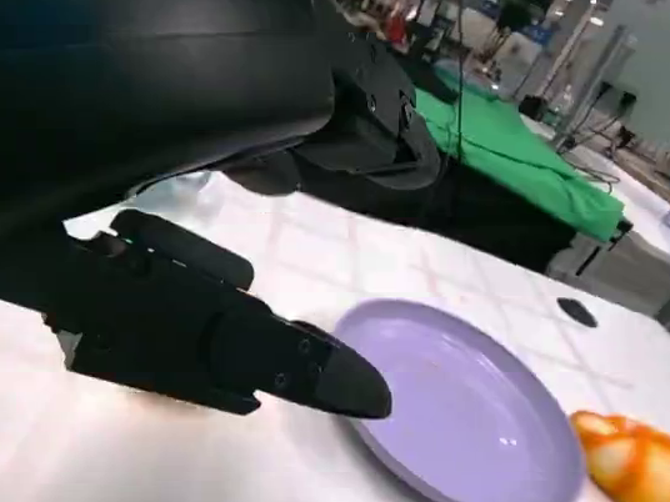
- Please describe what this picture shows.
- A black robotic gripper is positioned over a white surface holding a purple plate and an orange and yellow object, with a green-covered table and assorted equipment in the background.
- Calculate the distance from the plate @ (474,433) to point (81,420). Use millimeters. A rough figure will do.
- 257mm.
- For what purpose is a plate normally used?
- Holding or serving food.
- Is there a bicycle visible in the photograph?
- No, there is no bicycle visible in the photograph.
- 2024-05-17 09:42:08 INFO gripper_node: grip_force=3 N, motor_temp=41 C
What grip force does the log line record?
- 3 N
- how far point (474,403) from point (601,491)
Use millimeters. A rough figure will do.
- 111mm.
